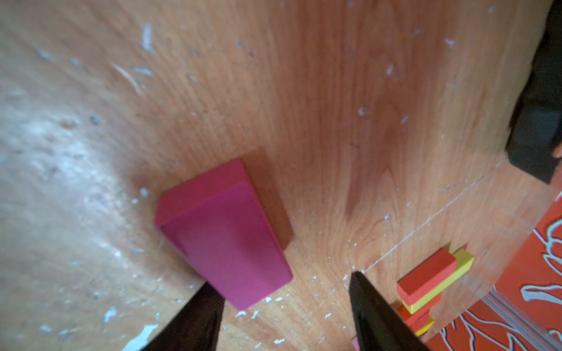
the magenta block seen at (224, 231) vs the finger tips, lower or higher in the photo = higher
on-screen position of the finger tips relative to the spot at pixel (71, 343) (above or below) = above
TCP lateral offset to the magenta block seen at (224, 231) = left: 0.8 in
